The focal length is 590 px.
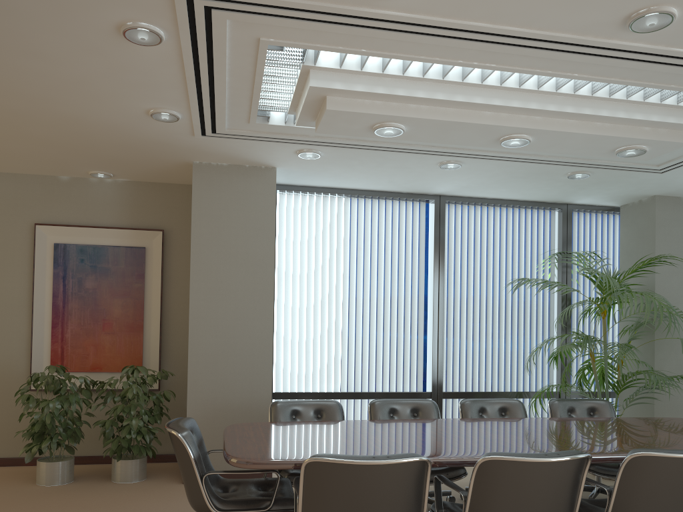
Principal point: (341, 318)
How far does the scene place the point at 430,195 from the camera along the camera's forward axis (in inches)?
265

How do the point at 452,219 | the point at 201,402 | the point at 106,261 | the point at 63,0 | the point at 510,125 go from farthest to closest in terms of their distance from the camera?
the point at 452,219, the point at 106,261, the point at 201,402, the point at 510,125, the point at 63,0

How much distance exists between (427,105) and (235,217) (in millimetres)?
2439

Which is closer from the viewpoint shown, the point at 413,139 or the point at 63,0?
the point at 63,0

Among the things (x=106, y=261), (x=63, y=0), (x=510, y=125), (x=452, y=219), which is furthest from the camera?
(x=452, y=219)

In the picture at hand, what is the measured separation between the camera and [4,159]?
18.5 feet

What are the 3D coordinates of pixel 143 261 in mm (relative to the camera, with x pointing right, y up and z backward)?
(-2127, 612, -6327)

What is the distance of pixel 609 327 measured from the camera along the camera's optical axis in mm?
6832

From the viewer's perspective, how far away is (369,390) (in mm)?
6646

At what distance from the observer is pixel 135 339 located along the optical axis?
248 inches

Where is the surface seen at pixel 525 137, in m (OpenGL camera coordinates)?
(1.30, 1.27, -4.13)

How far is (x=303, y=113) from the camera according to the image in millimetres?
4016

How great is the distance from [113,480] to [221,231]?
2.56m

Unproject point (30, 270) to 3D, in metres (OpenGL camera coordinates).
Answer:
(-3.25, 0.50, -6.14)

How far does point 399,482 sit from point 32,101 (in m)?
3.63

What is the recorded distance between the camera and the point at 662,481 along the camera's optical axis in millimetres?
3109

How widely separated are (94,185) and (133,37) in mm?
3484

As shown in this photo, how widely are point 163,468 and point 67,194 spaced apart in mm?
3060

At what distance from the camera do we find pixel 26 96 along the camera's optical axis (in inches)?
160

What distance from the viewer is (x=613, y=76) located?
3.59 m

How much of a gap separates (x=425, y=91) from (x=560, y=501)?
2547 millimetres

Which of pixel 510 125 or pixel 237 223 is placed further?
pixel 237 223

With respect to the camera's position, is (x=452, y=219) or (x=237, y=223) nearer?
(x=237, y=223)
